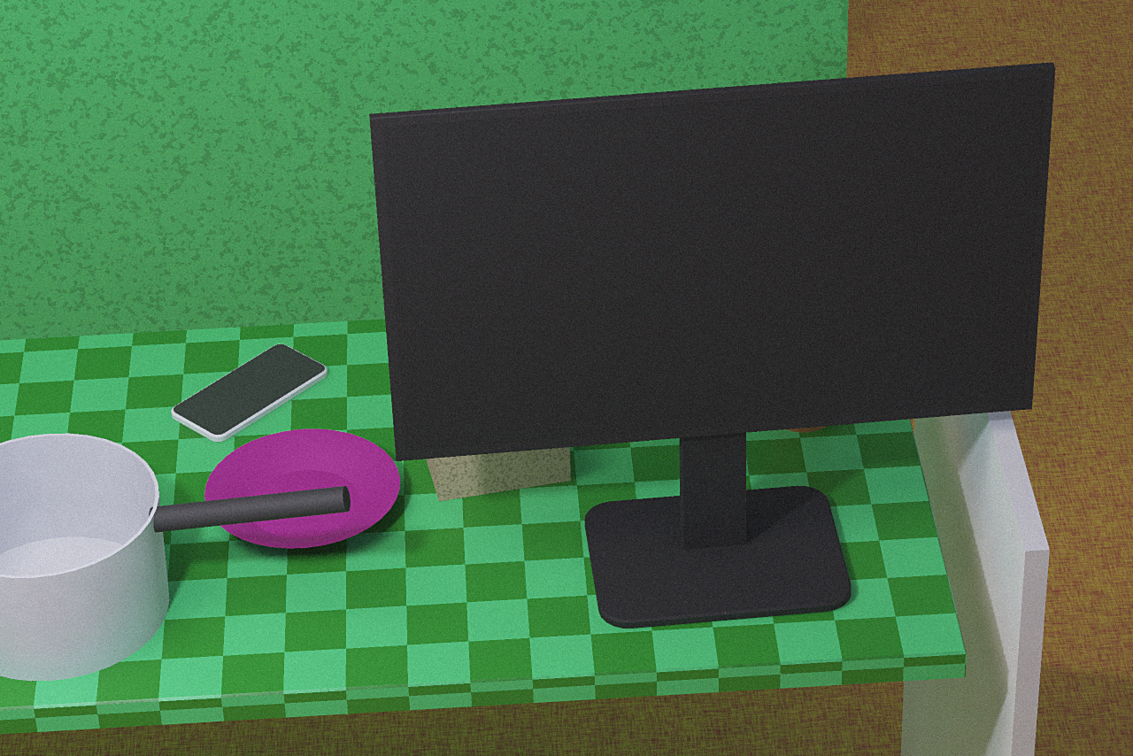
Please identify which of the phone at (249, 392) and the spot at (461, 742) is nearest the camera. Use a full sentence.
Comparing how far the phone at (249, 392) and the spot at (461, 742) are from the camera, the nearer is the phone at (249, 392).

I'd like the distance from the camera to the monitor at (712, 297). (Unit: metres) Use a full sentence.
In camera coordinates, the monitor at (712, 297) has a depth of 2.62 metres.

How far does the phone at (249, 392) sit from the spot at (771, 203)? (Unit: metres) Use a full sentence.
Going straight from the spot at (771, 203) to the phone at (249, 392) covers 0.65 metres.

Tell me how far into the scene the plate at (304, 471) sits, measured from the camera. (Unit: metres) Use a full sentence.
The distance between the lens and the plate at (304, 471) is 2.91 metres.

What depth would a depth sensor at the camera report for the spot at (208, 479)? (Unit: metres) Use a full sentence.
The z-distance from the camera to the spot at (208, 479) is 2.87 metres.

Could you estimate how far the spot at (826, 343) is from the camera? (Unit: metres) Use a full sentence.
The spot at (826, 343) lies at roughly 2.66 metres from the camera.

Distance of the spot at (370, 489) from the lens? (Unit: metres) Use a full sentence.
The spot at (370, 489) has a depth from the camera of 2.87 metres.

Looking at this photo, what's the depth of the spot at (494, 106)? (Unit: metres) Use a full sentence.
The camera depth at the spot at (494, 106) is 2.50 metres.

